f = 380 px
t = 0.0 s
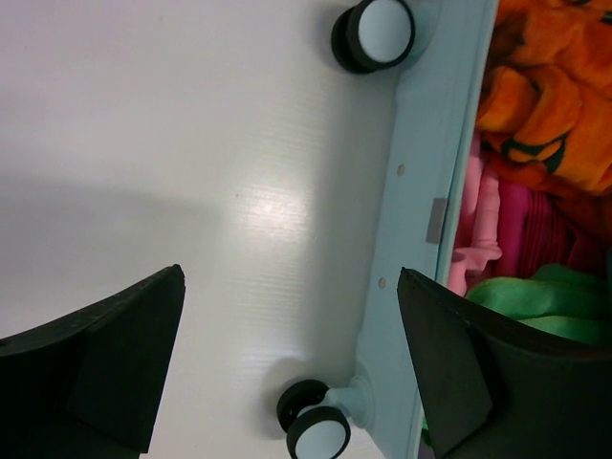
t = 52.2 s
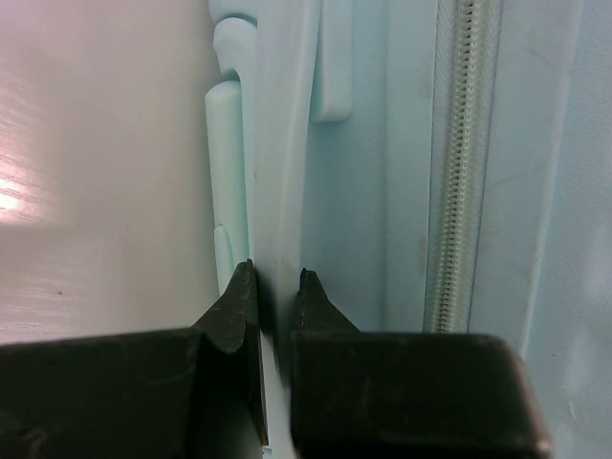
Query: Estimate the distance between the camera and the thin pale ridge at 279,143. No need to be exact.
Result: That's 117 millimeters.
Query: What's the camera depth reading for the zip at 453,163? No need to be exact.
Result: I'd say 138 millimeters.
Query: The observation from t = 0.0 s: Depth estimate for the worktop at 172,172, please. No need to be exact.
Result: 290 millimeters or so.
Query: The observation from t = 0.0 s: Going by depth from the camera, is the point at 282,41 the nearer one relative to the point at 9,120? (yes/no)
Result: no
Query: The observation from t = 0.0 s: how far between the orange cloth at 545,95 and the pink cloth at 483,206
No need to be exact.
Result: About 99 millimeters apart.
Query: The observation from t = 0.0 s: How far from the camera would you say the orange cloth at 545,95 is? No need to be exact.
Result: About 254 millimeters.
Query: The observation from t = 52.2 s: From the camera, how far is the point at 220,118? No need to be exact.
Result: Somewhere near 162 millimeters.
